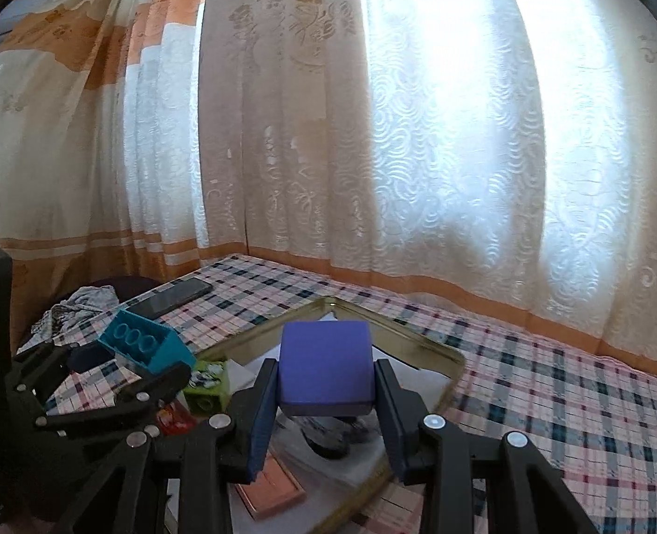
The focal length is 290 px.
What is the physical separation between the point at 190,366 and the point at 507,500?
0.608 feet

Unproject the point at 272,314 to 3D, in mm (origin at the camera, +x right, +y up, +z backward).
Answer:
(-84, -71, -420)

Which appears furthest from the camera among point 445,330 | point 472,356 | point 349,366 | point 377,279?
point 377,279

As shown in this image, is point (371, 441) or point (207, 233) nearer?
point (371, 441)

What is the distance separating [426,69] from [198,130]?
1.624 ft

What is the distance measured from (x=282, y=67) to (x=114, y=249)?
1075 mm

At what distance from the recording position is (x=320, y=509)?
149mm

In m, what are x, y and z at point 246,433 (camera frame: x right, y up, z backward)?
(-0.024, -0.047, -0.070)

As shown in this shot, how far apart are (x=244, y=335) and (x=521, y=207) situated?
381mm

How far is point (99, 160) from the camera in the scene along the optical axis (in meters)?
0.86

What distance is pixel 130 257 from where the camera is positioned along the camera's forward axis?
996 millimetres

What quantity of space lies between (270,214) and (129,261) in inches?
33.08

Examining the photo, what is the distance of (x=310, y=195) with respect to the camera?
1.699 ft

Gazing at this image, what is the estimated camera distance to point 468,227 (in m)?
0.39

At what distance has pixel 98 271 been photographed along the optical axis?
0.96 meters

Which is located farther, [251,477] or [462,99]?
[462,99]

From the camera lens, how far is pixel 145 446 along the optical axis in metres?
0.06

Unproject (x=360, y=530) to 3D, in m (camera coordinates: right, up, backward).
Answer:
(0.024, -0.184, -0.137)

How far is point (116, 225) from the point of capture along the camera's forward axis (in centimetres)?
98.4

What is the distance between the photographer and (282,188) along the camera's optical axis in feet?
1.79

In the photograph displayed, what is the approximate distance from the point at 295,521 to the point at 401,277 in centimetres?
39.9

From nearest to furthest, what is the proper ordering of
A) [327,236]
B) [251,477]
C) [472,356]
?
[251,477] < [472,356] < [327,236]

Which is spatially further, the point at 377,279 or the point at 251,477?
the point at 377,279
